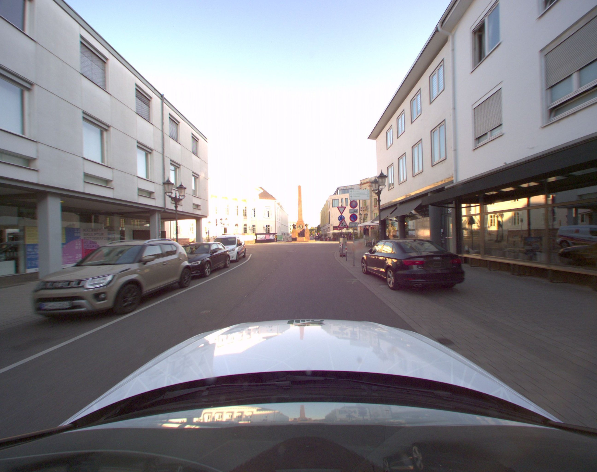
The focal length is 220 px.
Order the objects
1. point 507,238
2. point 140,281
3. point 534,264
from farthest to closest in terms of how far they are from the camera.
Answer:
point 507,238 > point 534,264 > point 140,281

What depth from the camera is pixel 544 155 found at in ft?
20.5

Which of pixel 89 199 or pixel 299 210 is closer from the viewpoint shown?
pixel 89 199

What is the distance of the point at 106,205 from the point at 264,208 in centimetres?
5836

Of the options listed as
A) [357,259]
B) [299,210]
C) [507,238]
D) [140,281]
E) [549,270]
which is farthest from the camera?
[299,210]

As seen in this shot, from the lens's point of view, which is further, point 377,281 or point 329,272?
point 329,272

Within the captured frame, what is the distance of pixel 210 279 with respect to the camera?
8.51 metres

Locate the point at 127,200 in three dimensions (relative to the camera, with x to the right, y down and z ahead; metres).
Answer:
(-9.87, -1.88, 12.60)

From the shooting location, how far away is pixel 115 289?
14.8ft

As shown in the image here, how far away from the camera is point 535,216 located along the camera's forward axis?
10469 millimetres

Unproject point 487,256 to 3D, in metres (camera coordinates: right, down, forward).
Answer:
(7.36, 0.86, 8.92)

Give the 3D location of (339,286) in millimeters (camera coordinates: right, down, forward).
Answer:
(1113, 1555, 6777)

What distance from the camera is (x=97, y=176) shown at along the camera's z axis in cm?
1085

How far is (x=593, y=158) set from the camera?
429cm

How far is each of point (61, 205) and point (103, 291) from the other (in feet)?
28.2

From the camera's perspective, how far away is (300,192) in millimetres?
46192

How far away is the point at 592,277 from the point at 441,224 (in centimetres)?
770

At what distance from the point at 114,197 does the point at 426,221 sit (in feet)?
59.2

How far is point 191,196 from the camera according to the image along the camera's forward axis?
1950 centimetres

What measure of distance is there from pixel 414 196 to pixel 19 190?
19.3m

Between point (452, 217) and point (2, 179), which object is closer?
point (2, 179)

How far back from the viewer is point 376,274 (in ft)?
24.8

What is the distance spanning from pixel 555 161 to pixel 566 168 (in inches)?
15.2
